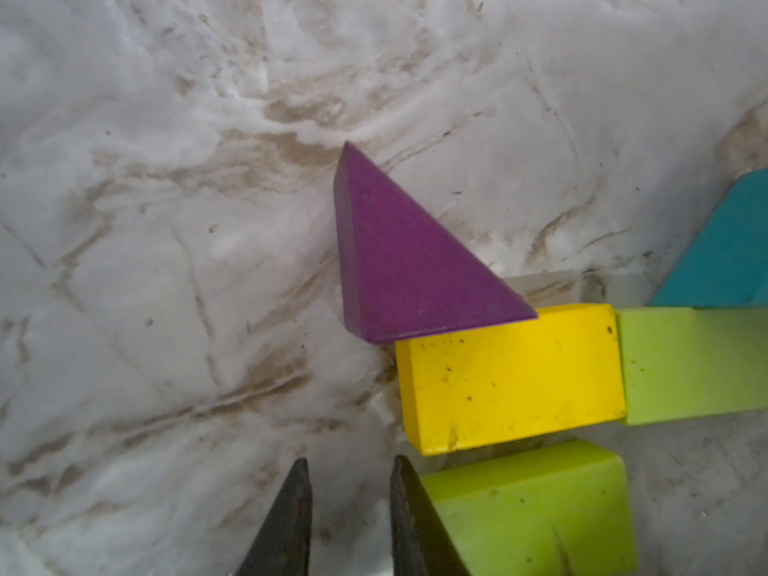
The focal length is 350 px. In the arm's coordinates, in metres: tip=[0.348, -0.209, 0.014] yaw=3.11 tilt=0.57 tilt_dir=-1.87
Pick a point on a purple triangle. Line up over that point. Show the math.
Purple triangle: at (419, 286)
Going straight down, the gripper lands at: (349, 468)
Gap right in the picture ~ 0.011 m
Gap up in the picture ~ 0.047 m
Picture right, in the arm's axes = (cos(yaw), sin(yaw)) = (cos(3.11), sin(3.11)) = (-1.000, 0.032)
Picture up, in the arm's axes = (-sin(yaw), cos(yaw)) = (-0.032, -1.000)
Move = gap right * picture right + gap up * picture up = 0.011 * (-1.000, 0.032) + 0.047 * (-0.032, -1.000) = (-0.013, -0.047) m
Target = tip + move = (0.348, -0.209) + (-0.013, -0.047) = (0.335, -0.256) m
Distance to move = sqrt((-0.013)**2 + (-0.047)**2) = 0.049 m
Lined up before the move (within 0.02 m)? 0.049 >= 0.02, so no
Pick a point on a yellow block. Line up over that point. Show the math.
Yellow block: at (512, 381)
Going straight down, the gripper lands at: (349, 468)
Gap right in the picture ~ 0.041 m
Gap up in the picture ~ 0.024 m
Picture right, in the arm's axes = (cos(yaw), sin(yaw)) = (cos(3.11), sin(3.11)) = (-1.000, 0.032)
Picture up, in the arm's axes = (-sin(yaw), cos(yaw)) = (-0.032, -1.000)
Move = gap right * picture right + gap up * picture up = 0.041 * (-1.000, 0.032) + 0.024 * (-0.032, -1.000) = (-0.042, -0.023) m
Target = tip + move = (0.348, -0.209) + (-0.042, -0.023) = (0.306, -0.232) m
Distance to move = sqrt((-0.042)**2 + (-0.023)**2) = 0.048 m
Lined up before the move (within 0.02 m)? 0.048 >= 0.02, so no
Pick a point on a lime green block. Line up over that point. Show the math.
Lime green block: at (708, 362)
Going straight down, the gripper lands at: (349, 468)
Gap right in the picture ~ 0.103 m
Gap up in the picture ~ 0.027 m
Picture right, in the arm's axes = (cos(yaw), sin(yaw)) = (cos(3.11), sin(3.11)) = (-1.000, 0.032)
Picture up, in the arm's axes = (-sin(yaw), cos(yaw)) = (-0.032, -1.000)
Move = gap right * picture right + gap up * picture up = 0.103 * (-1.000, 0.032) + 0.027 * (-0.032, -1.000) = (-0.104, -0.024) m
Target = tip + move = (0.348, -0.209) + (-0.104, -0.024) = (0.244, -0.233) m
Distance to move = sqrt((-0.104)**2 + (-0.024)**2) = 0.107 m
Lined up before the move (within 0.02 m)? 0.107 >= 0.02, so no
